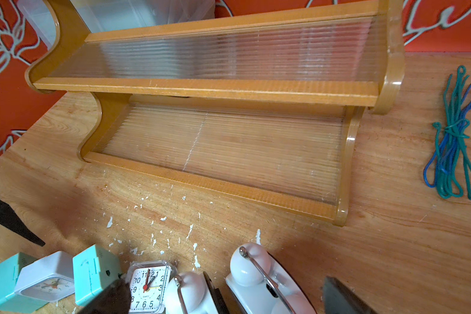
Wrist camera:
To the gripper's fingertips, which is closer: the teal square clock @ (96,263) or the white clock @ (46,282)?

The teal square clock.

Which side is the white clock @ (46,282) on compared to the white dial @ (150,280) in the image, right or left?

Left.

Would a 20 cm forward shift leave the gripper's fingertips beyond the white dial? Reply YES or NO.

YES.

